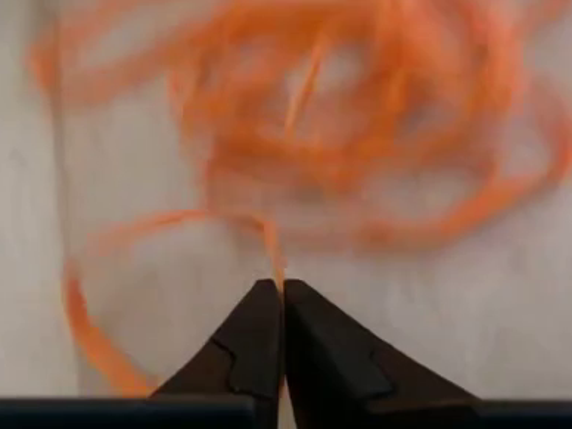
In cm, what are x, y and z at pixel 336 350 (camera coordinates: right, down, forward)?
(0.7, 2.0, 7.1)

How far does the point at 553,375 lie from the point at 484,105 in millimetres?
73

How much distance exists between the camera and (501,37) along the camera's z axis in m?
0.149

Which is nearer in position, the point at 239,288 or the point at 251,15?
the point at 239,288

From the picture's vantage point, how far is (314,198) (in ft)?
0.441

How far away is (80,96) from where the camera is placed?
149 millimetres

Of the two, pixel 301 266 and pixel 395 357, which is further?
pixel 301 266

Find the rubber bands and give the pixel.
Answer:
[376,98]

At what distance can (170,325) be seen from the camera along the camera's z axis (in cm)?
12.4

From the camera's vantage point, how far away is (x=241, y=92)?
145 millimetres

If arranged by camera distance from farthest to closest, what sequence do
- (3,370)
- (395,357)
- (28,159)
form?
1. (28,159)
2. (3,370)
3. (395,357)

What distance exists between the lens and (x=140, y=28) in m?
0.158

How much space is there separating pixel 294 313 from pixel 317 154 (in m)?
0.061

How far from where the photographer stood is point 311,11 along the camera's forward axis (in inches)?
6.05

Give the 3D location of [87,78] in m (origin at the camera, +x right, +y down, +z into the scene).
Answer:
(-0.066, -0.045, 0.151)

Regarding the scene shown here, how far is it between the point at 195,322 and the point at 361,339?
6.1 centimetres

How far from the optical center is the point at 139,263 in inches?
5.11
